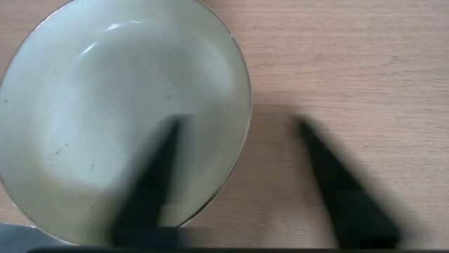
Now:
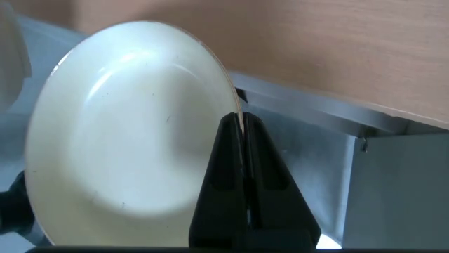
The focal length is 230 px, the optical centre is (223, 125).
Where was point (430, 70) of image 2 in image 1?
[396, 202]
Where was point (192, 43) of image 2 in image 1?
moved
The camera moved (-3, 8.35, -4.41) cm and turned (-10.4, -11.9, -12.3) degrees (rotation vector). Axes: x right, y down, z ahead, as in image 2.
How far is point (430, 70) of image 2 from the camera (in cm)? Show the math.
Same point in image 1: (396, 202)
Lens distortion: small
With the camera's turn undone = (396, 202) rotated by (10.4, 11.9, 12.3) degrees = (450, 212)
Parallax in y = 212 − 70 = 142 px
Pixels from centre = 212 − 125 = 87 px
Depth = (focal length × move down − pixels from centre × move ahead) / parallax = (230 × 8.35 − 87 × (-4.41)) / 142 = (1920.5 − (-383.67)) / 142 = 2304.17 / 142 = 16.2 cm
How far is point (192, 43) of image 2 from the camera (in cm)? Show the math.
Same point in image 1: it moved, so can't triangulate
Depth ≈ 14.5 cm
